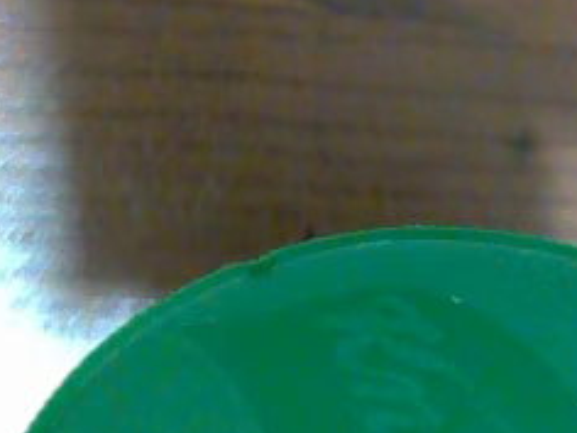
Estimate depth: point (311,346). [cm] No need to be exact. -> 7 cm.
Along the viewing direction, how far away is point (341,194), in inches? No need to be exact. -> 5 in.
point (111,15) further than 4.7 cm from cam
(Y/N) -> Y.
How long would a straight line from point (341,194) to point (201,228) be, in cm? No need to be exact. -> 2 cm.
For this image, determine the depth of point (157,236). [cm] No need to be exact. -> 12 cm.
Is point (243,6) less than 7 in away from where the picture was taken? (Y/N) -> Y.
